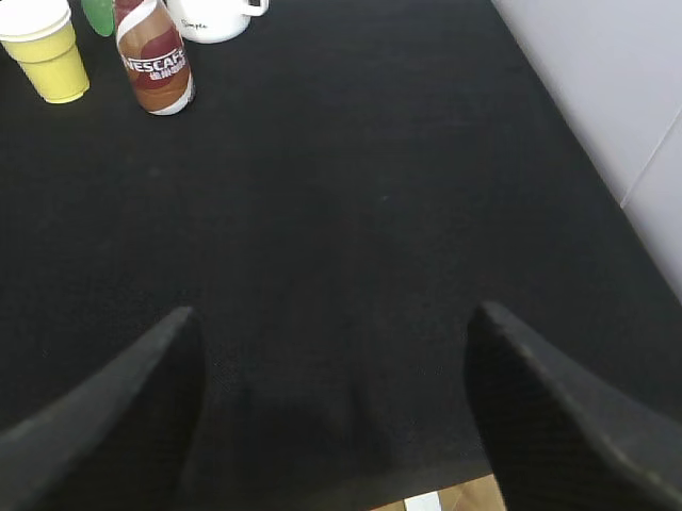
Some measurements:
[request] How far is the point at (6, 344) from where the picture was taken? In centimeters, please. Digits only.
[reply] 37.1
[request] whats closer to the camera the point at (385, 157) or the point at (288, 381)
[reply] point at (288, 381)
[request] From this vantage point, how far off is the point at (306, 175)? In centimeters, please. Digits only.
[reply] 45.2
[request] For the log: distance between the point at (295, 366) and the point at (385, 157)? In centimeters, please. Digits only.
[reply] 20.3
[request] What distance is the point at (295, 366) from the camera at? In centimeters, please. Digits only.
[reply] 35.3
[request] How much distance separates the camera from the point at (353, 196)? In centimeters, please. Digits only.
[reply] 43.5
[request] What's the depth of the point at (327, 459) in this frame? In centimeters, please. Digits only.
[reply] 31.8
